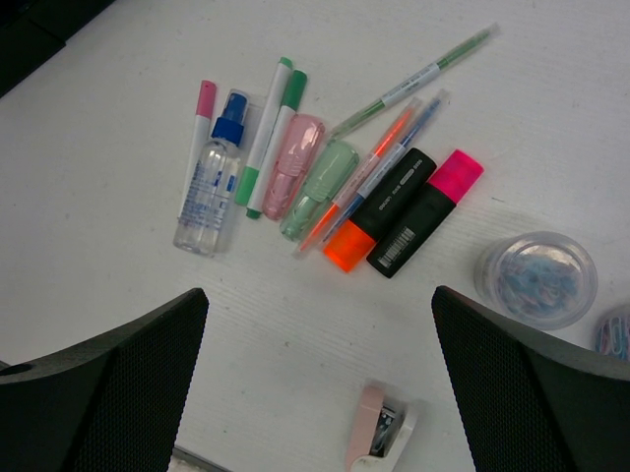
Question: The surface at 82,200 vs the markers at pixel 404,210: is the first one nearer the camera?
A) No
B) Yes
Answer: A)

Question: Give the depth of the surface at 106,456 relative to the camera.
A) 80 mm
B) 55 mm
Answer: A)

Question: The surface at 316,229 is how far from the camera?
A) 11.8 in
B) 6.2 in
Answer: A)

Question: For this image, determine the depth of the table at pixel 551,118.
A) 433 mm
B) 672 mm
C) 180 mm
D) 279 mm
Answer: D)

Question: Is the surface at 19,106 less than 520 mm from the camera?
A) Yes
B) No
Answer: A)

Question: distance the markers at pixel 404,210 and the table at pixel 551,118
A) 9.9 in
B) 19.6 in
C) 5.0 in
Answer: C)

